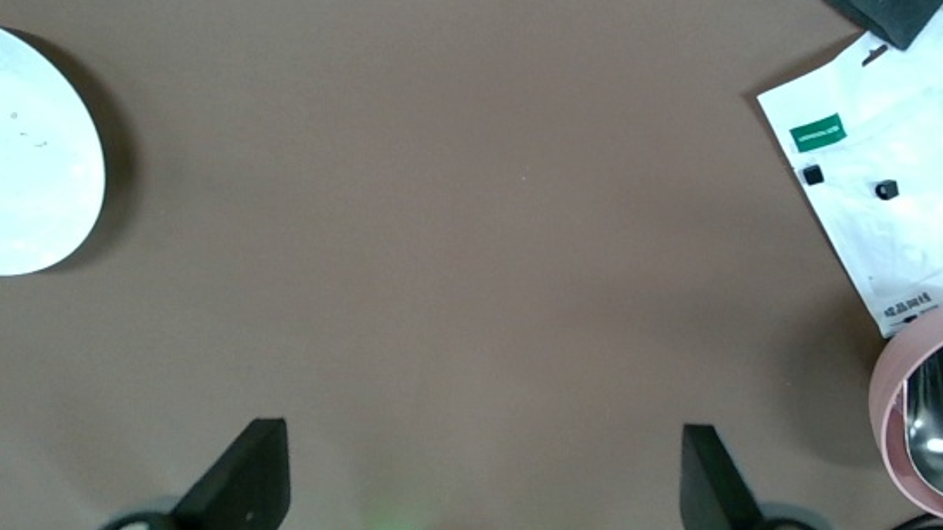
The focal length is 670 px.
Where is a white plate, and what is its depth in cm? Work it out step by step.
Position in the image: (40, 159)
Endpoints: (41, 56), (41, 268)
Size in the image = 268 - 56 = 212 px
Actual size ≈ 18.6 cm
Distance from the camera = focal length * actual size / size in the image = 670 * 18.6 / 212 = 58.8 cm
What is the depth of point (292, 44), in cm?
55.9
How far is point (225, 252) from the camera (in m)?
0.614
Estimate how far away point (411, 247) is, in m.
0.607
